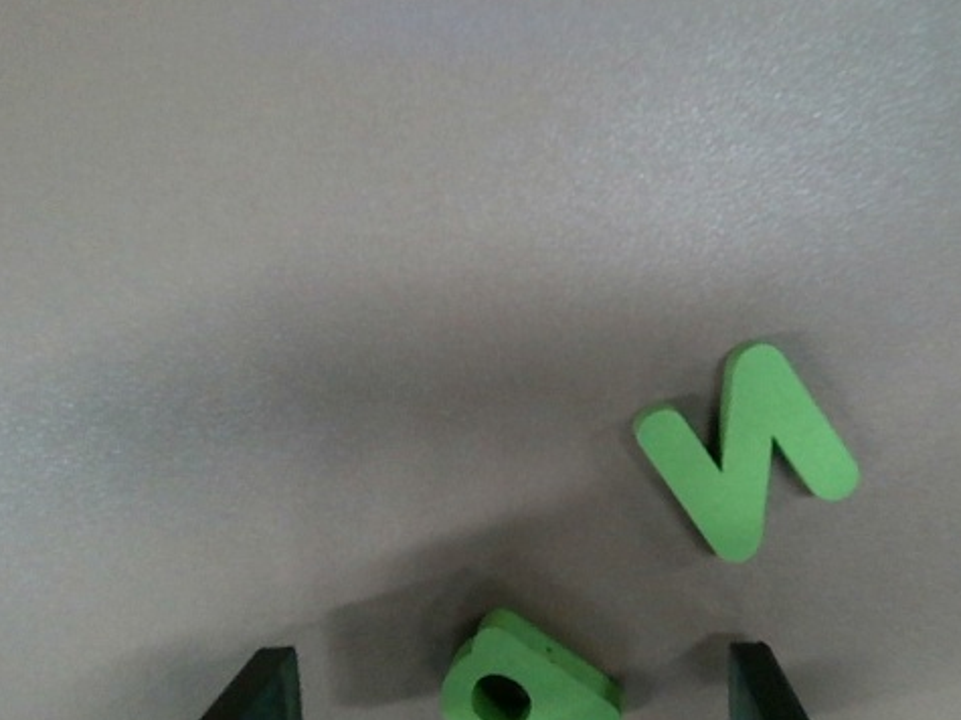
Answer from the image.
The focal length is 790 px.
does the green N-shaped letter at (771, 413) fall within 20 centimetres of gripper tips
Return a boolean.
true

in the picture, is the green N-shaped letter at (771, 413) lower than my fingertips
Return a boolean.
false

